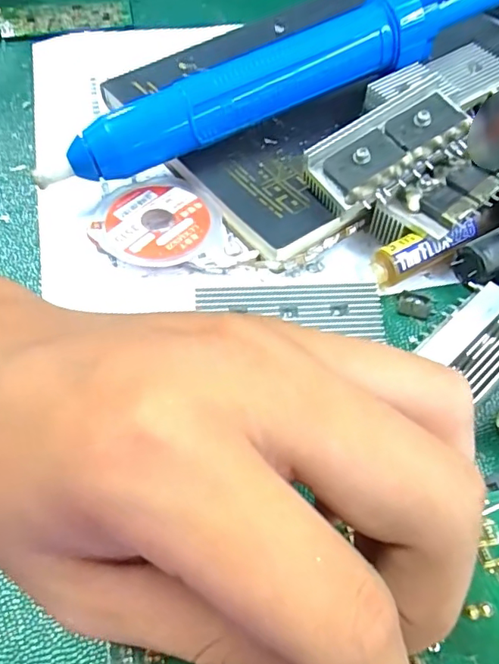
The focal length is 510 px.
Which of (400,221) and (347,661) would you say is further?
(400,221)

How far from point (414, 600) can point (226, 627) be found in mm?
36

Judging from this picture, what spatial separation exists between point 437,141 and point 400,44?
2.38 inches

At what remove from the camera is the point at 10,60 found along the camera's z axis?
30.8 cm

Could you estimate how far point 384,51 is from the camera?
0.821 ft

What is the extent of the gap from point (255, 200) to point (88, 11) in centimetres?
19.0

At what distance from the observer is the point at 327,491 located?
8.4 centimetres

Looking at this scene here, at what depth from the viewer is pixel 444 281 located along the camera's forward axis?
224mm

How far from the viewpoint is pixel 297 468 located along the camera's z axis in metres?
0.084

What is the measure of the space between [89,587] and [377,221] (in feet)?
0.606

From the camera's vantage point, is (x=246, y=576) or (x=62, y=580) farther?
(x=62, y=580)

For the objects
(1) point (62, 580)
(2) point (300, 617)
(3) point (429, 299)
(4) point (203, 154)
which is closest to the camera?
(2) point (300, 617)

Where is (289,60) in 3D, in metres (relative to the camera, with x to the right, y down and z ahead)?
(0.017, -0.115, 0.234)

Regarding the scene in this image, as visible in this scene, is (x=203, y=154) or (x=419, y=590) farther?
(x=203, y=154)

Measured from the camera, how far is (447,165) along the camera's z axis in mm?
224

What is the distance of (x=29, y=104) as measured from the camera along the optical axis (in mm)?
281

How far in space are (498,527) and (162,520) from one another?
0.106m

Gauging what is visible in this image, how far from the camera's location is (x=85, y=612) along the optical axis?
97 millimetres

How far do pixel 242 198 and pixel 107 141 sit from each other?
0.199 ft

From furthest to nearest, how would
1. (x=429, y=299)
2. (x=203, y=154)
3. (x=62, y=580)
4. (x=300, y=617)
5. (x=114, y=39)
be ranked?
(x=114, y=39) > (x=203, y=154) > (x=429, y=299) > (x=62, y=580) > (x=300, y=617)

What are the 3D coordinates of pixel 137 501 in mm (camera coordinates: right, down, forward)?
(-16, 24, 70)

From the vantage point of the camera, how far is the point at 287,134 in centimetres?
25.4

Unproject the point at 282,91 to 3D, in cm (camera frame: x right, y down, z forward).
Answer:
(1.4, -10.4, 23.8)
